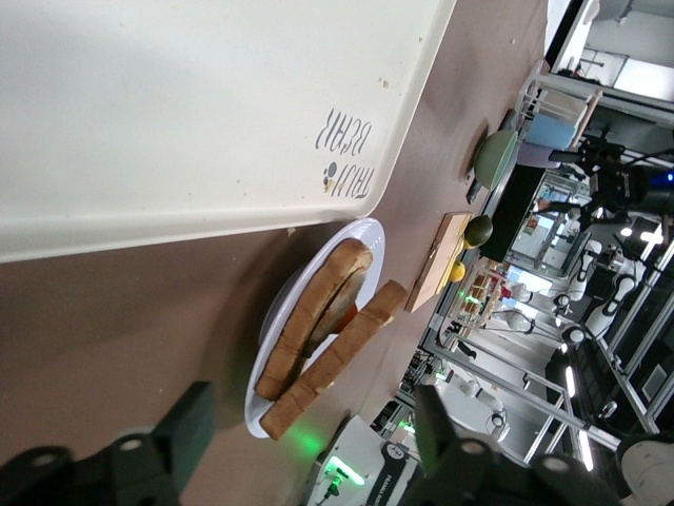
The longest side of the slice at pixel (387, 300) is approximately 0.14 m.
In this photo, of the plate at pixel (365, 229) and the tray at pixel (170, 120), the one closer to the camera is the tray.
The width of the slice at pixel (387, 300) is 0.02 m.
